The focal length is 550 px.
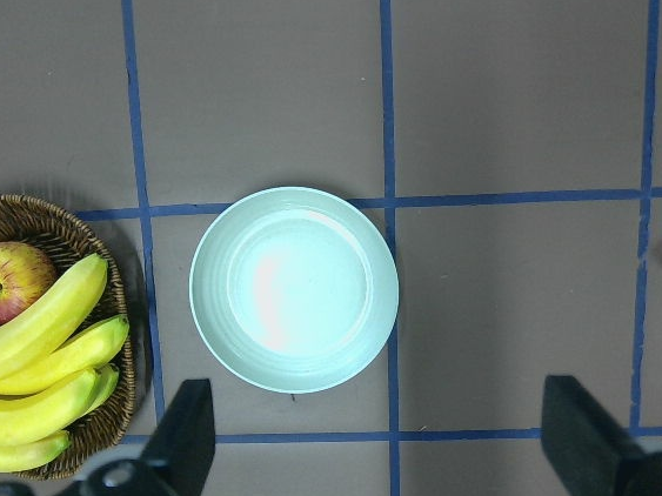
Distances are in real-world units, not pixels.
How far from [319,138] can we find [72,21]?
0.256 m

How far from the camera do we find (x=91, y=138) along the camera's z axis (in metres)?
0.533

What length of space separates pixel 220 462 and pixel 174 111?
356mm

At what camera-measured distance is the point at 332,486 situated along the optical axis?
0.564 metres

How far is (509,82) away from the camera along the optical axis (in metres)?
0.506

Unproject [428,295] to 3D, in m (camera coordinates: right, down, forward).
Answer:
(0.095, 0.046, 0.534)

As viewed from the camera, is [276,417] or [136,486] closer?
[136,486]

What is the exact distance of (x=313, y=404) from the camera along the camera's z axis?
0.554 metres

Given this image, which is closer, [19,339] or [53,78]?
[19,339]

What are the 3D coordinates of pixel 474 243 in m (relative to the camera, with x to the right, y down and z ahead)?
(0.137, -0.004, 0.526)

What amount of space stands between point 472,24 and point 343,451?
43.2cm

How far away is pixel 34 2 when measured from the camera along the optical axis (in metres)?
0.520

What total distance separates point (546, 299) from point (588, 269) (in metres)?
0.048

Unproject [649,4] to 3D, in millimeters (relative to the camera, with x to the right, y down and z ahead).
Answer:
(287, -220, 492)

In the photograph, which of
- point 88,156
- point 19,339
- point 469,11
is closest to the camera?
point 19,339

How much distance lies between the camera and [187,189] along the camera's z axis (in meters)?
0.534

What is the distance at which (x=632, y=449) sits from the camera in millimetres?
107

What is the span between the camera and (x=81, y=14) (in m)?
0.519

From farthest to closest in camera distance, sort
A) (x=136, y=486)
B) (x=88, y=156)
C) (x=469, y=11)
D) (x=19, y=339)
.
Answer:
(x=88, y=156)
(x=469, y=11)
(x=19, y=339)
(x=136, y=486)

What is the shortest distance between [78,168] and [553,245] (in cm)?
46.3

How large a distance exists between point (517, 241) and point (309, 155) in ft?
0.704

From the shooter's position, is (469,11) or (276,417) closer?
(469,11)

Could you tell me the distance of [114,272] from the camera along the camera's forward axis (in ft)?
1.680
